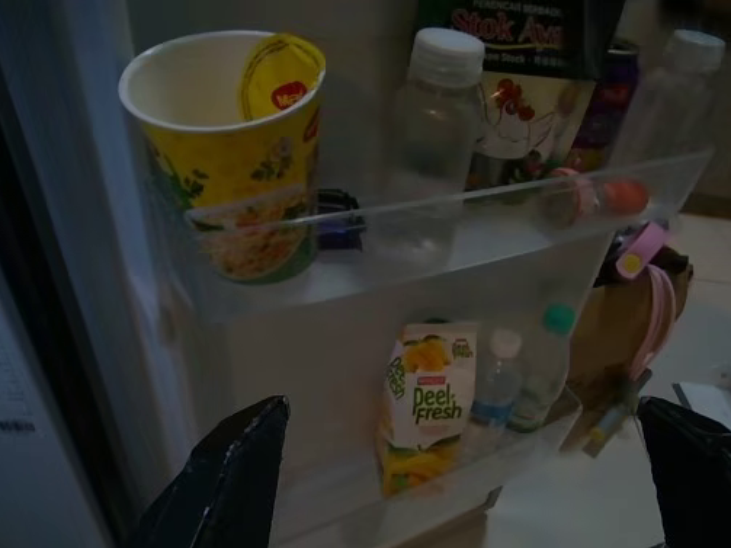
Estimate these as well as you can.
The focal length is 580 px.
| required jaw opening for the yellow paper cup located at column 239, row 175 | 3 inches. |
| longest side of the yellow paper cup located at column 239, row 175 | 4 inches. |
